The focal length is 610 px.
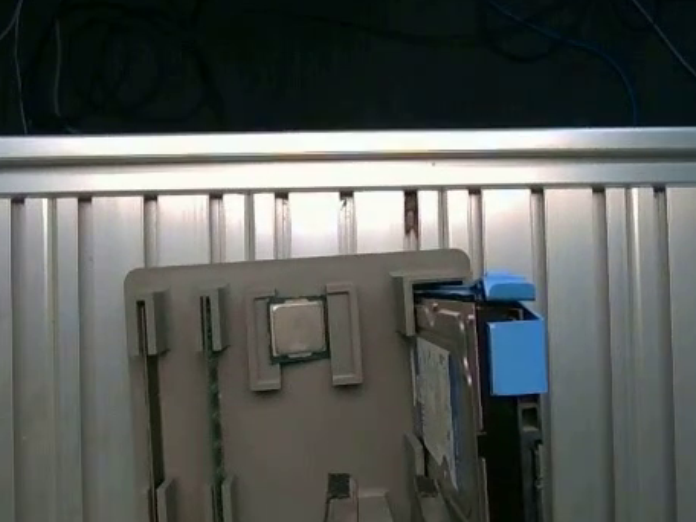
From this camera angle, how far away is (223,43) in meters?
1.222

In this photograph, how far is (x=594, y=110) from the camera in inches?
49.17

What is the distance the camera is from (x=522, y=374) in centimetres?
21.2

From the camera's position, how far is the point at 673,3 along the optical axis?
1.257 m

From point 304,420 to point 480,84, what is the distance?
3.404ft

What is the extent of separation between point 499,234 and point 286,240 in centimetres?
13.4

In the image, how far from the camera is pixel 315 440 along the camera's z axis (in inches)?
14.14

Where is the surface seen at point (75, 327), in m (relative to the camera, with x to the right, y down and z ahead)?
(-0.165, 0.040, 0.365)

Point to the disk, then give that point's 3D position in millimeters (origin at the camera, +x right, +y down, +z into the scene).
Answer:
[457, 418], at (45, 64, 245)

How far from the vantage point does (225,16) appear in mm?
1223

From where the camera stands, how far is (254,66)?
48.12 inches

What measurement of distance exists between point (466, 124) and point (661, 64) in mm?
436

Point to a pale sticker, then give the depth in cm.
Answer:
(435,397), 28.7 cm

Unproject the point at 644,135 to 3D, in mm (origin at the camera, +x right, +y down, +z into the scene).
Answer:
(189, -80, 382)

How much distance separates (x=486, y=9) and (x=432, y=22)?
0.377 feet

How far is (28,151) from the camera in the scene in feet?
1.207

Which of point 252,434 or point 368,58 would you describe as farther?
point 368,58

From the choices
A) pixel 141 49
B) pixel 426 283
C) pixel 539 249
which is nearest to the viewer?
pixel 426 283

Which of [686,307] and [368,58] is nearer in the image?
[686,307]
